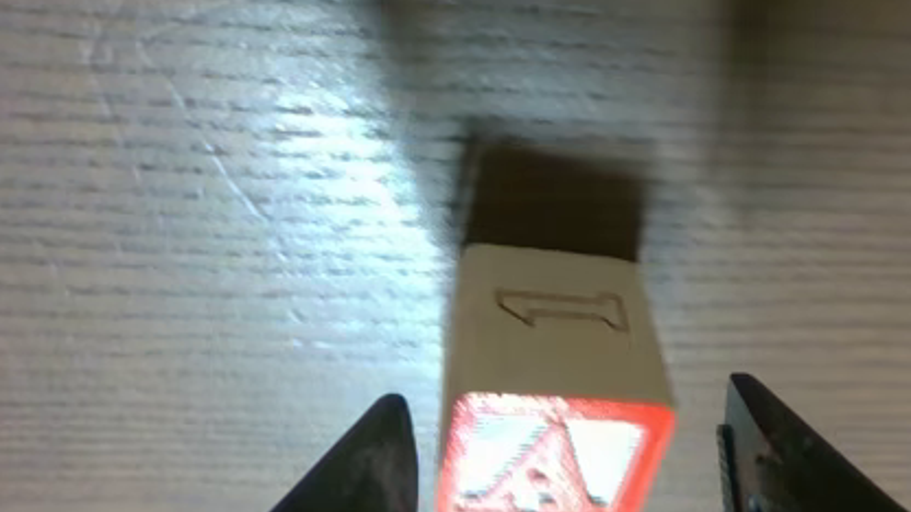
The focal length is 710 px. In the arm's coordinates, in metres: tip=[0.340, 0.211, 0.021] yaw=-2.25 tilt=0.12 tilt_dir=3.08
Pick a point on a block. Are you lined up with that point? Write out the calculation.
Block: at (559, 397)
Going straight down, the gripper lands at: (547, 445)
Error right in the picture: about 0.002 m
Error up in the picture: about 0.009 m
Picture right, in the arm's axes = (cos(yaw), sin(yaw)) = (cos(-2.25), sin(-2.25)) = (-0.628, -0.778)
Picture up, in the arm's axes = (-sin(yaw), cos(yaw)) = (0.778, -0.628)
Move = error right * picture right + error up * picture up = 0.002 * (-0.628, -0.778) + 0.009 * (0.778, -0.628) = (0.006, -0.007) m
Target = tip + move = (0.340, 0.211) + (0.006, -0.007) = (0.346, 0.204) m
Length of the move = sqrt(0.006^2 + (-0.007)^2) = 0.009 m
Lined up (within 0.02 m)? 0.009 < 0.02, so yes
